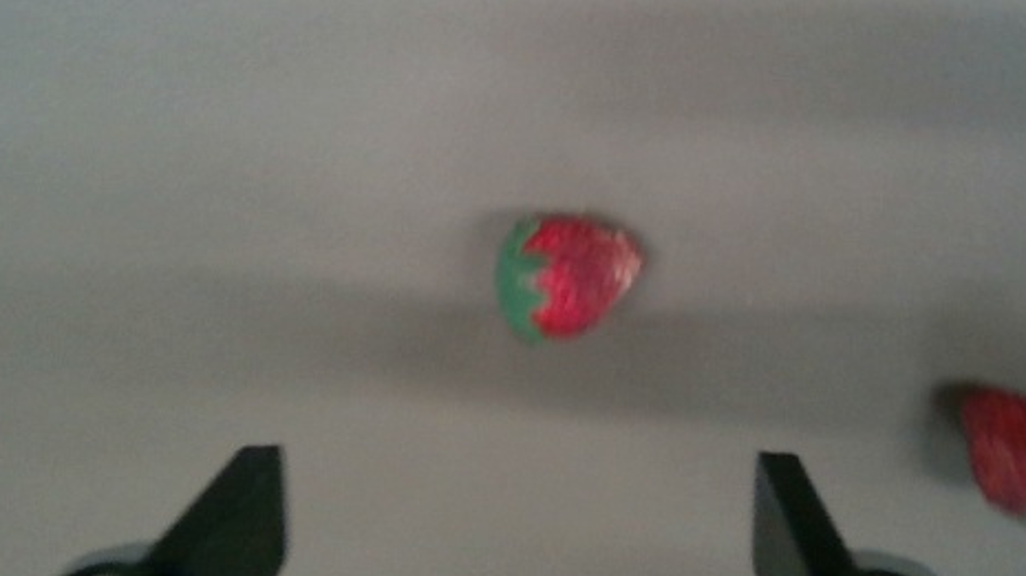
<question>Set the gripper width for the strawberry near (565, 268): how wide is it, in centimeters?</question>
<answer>3</answer>
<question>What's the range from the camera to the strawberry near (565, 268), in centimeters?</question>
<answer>21</answer>
